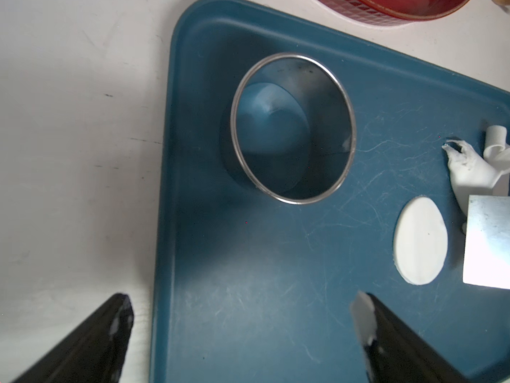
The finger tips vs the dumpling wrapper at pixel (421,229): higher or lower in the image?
lower

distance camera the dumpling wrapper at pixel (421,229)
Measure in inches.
8.0

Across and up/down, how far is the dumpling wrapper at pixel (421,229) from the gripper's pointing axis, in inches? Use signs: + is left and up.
-5.8, -1.9

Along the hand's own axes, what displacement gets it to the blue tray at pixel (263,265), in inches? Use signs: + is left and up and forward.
-0.4, -1.3, 1.8

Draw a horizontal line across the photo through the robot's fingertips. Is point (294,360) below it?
yes

